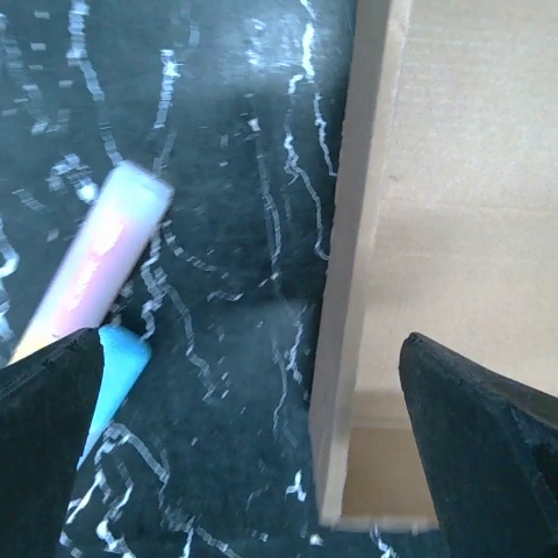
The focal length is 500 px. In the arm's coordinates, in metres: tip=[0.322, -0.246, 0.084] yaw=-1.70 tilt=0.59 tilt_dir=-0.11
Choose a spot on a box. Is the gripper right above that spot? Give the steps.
Box: at (544, 235)
Spot straight below the gripper: (253, 286)
Offset right in the image ≈ 0.113 m
Offset up in the image ≈ 0.022 m
Image right, in the arm's axes = (cos(yaw), sin(yaw)) = (cos(-1.70), sin(-1.70)) = (-0.129, -0.992)
Image up, in the arm's axes = (-sin(yaw), cos(yaw)) = (0.992, -0.129)
Move = offset right × image right + offset up × image up = 0.113 × (-0.129, -0.992) + 0.022 × (0.992, -0.129) = (0.007, -0.115) m
Goal = tip + move = (0.322, -0.246) + (0.007, -0.115) = (0.329, -0.361) m
Length of the move = √(0.007² + (-0.115)²) = 0.115 m
Lined up (within 0.02 m)? 0.115 ≥ 0.02, so no
